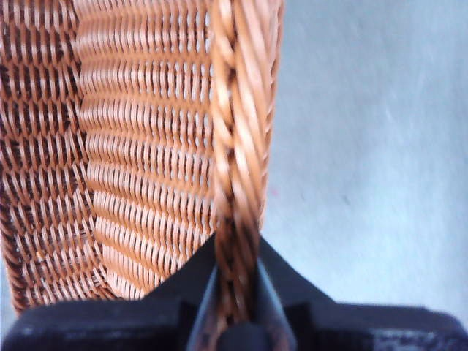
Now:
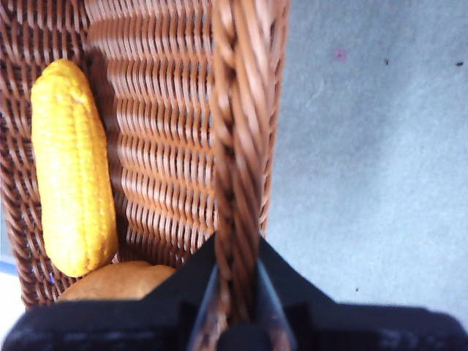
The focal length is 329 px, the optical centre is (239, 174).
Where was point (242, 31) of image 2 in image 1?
moved
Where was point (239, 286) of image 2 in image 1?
on the gripper
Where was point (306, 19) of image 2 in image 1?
hidden
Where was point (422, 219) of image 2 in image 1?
hidden
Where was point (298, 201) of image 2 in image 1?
hidden
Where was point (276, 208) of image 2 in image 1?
hidden
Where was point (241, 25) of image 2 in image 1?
moved
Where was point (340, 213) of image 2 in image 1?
hidden
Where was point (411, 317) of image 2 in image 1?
on the gripper
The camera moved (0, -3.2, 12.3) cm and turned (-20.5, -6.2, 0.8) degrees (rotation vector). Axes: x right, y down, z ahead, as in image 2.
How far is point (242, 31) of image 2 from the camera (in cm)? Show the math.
Match in image 1: it moved, so can't triangulate
Estimated depth ≈ 8.8 cm
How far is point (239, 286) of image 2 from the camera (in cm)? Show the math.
Match in image 1: it moves with the camera, so can't triangulate
Estimated depth ≈ 10.2 cm
